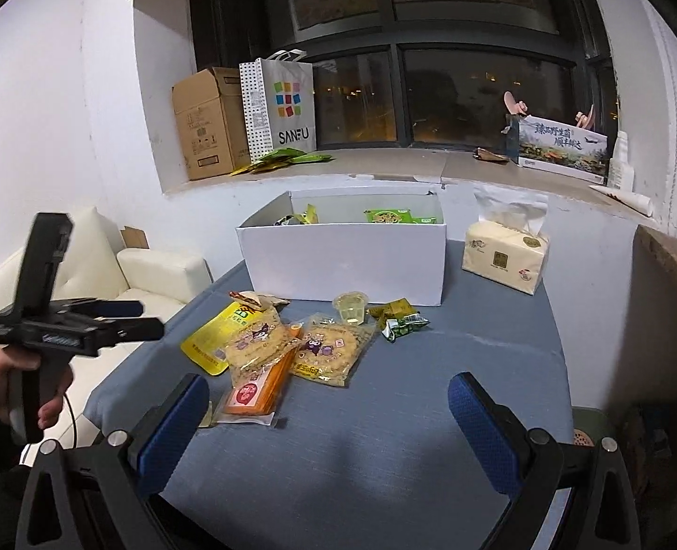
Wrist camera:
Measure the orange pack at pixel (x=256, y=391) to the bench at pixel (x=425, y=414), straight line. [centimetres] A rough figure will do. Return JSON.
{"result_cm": 17}
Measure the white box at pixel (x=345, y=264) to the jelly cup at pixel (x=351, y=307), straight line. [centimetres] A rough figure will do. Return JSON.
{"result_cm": 6}
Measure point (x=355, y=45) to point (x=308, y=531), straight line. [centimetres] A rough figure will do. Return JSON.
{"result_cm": 127}
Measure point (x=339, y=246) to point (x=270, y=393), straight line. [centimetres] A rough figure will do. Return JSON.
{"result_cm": 20}
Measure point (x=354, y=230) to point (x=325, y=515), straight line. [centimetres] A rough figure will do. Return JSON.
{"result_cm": 30}
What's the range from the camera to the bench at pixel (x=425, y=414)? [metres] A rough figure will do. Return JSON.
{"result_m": 0.24}
